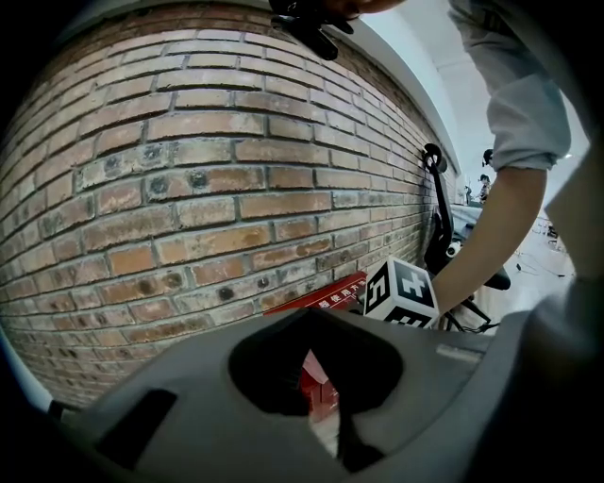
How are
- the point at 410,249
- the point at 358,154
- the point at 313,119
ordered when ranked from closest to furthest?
the point at 313,119
the point at 358,154
the point at 410,249

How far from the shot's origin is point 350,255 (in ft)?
1.556

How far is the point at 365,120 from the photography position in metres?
0.394

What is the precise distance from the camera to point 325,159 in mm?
346

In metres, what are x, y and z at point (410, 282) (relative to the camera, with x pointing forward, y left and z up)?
(0.133, -0.116, -0.047)

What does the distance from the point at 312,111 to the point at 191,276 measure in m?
0.484

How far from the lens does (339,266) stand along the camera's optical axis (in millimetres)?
456

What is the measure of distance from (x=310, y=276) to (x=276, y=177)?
0.905 ft

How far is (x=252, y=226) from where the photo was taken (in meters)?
0.289

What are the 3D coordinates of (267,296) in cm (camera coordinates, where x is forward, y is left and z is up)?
(34.1, 9.4, -14.4)

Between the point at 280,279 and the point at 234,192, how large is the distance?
23.0cm

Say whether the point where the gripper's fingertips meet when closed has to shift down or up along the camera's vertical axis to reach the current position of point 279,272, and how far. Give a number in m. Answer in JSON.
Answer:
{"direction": "down", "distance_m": 0.026}

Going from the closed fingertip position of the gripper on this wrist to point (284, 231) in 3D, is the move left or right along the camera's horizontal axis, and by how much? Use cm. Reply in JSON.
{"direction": "left", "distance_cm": 5.5}

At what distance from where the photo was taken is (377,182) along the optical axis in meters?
0.483

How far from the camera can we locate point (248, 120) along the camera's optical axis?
232mm

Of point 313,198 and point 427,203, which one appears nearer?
point 313,198

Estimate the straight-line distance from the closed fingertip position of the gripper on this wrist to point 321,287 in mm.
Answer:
340

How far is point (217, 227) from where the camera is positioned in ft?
0.830

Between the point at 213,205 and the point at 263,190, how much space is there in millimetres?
105

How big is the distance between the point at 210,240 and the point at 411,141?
1.041m

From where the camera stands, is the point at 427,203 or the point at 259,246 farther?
the point at 427,203

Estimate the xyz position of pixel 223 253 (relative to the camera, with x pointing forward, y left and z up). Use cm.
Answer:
(26.8, 16.7, -2.7)

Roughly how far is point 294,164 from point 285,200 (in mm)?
88

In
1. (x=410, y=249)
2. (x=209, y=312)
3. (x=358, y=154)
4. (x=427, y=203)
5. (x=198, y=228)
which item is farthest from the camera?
(x=427, y=203)

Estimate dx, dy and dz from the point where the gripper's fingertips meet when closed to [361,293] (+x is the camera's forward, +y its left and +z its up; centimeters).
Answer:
(8.5, -7.6, -2.6)

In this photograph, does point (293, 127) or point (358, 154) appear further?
point (358, 154)

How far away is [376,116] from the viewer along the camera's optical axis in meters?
0.419
